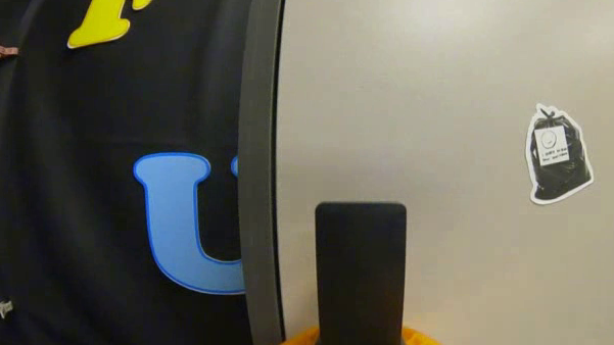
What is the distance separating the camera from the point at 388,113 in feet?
0.429

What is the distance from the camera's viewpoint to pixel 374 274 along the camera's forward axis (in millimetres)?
96

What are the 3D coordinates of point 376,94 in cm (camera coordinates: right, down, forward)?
(2.7, -3.7, 13.1)

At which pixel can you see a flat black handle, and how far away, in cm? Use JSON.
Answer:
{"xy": [362, 265], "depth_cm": 9.7}

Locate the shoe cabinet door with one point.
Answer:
[478,113]

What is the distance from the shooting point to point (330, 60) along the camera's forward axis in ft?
0.436

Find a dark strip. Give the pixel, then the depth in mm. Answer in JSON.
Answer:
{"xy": [258, 113], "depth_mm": 136}

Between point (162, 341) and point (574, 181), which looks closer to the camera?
point (574, 181)

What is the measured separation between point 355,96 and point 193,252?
19.68 inches

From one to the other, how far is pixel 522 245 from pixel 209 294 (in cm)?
53.8

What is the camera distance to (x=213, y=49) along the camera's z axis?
0.569m

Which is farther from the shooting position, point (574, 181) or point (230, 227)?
point (230, 227)

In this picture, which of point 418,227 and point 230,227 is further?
point 230,227

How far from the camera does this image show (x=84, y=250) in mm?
525

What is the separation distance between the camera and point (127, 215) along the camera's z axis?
1.774 ft

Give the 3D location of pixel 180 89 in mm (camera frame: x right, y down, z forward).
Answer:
(-233, -171, 560)

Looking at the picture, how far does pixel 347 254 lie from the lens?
0.098 m

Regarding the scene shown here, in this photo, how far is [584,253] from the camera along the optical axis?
122 mm

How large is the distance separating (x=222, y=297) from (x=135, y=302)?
18.2cm

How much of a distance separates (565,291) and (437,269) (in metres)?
0.078
